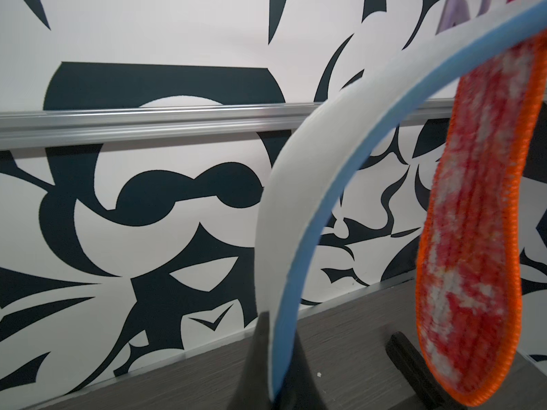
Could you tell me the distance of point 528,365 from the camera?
440mm

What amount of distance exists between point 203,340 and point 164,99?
42.3 centimetres

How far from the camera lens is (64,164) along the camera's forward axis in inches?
10.71

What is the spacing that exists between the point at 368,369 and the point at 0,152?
603 mm

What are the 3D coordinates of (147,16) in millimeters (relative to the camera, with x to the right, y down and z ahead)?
(-138, -192, 241)

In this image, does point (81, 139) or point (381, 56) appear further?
point (381, 56)

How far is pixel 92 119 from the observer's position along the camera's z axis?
0.798 ft

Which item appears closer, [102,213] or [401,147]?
[102,213]

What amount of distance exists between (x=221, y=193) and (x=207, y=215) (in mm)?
41

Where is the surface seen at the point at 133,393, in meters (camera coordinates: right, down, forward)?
(-0.230, 0.289, 0.384)

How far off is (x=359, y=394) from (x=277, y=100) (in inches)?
18.25

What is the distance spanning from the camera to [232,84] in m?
0.300

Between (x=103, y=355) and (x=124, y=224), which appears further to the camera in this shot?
(x=103, y=355)

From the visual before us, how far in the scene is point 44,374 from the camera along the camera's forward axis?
37.0 cm

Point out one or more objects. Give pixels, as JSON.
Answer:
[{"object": "blue underside", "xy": [301, 265]}]

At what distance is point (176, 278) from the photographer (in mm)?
396

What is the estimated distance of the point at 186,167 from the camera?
32.9 cm

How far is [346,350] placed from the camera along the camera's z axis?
455 millimetres
